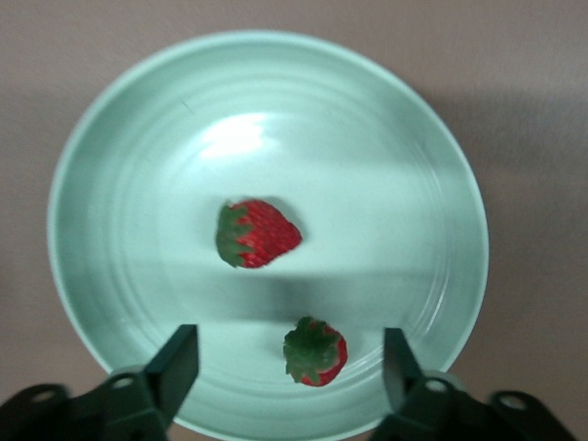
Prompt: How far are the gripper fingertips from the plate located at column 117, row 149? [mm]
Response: Roughly 121 millimetres

